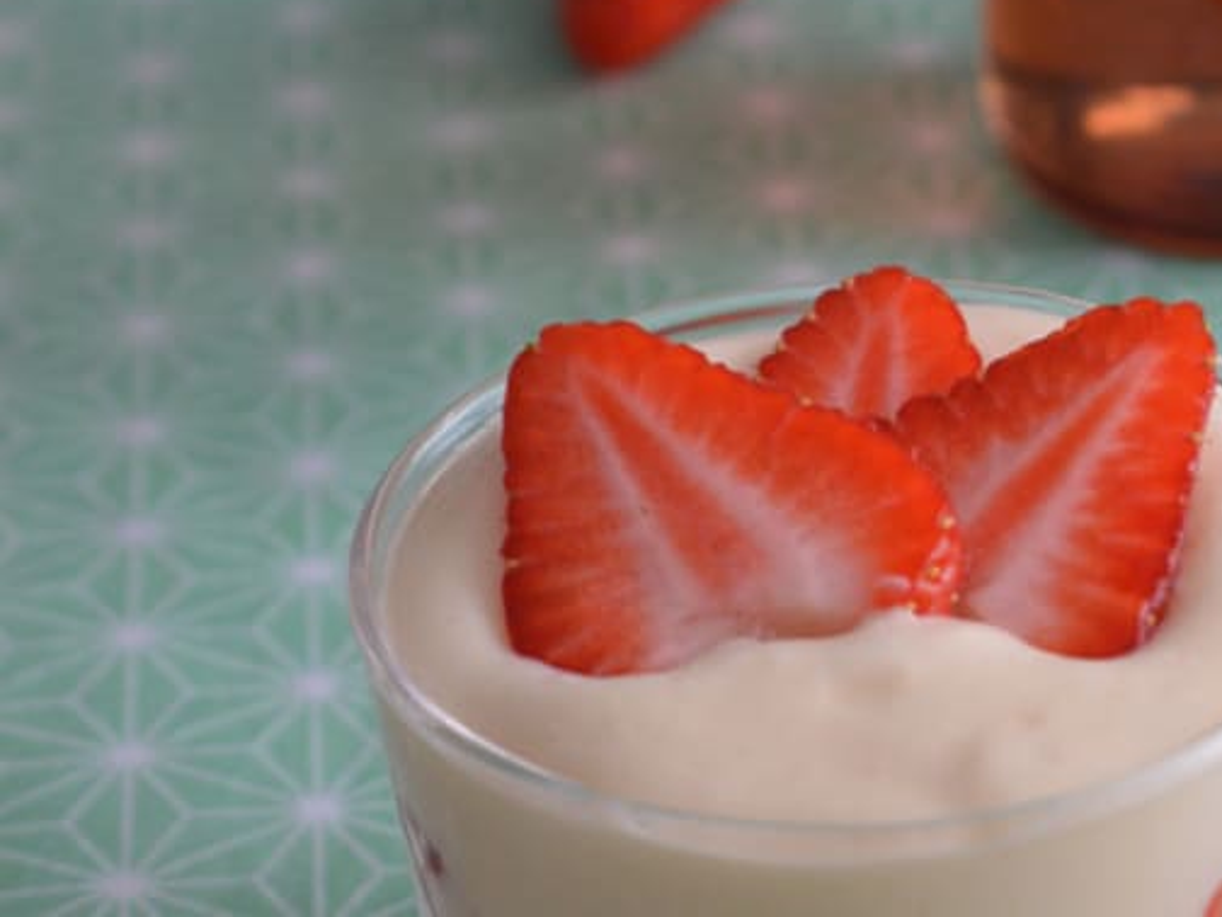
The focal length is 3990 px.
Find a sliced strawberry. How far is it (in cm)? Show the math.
Pixel: (697, 508)
Edge pixels: (507, 474), (958, 551)
Span in the image = sqrt((958 - 507)^2 + (551 - 474)^2) = 458 px
Actual span: about 3.2 cm
Depth = focal length * actual span / span in the image = 3990 * 3.2 / 458 = 27.9 cm
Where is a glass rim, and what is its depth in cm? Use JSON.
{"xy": [1019, 811], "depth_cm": 25.6}
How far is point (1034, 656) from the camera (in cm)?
26.9
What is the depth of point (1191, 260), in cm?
43.1
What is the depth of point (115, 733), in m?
0.365
